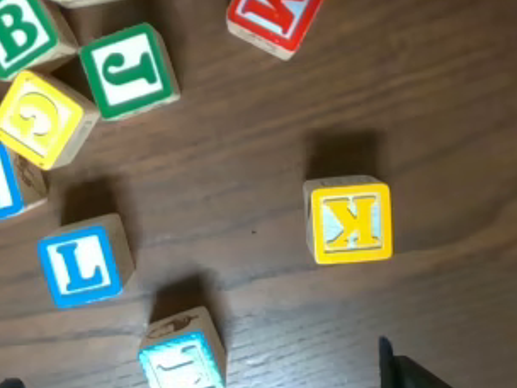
Q: To push the yellow block seen at (351, 208) away from the cube seen at (126, 62), which side of the yellow block seen at (351, 208) does my hand go on, right or left, from the camera's view?
A: Left.
Q: In a horizontally flipped copy of this photo, which side would the cube seen at (126, 62) be on compared with the yellow block seen at (351, 208), right or left?
A: Right.
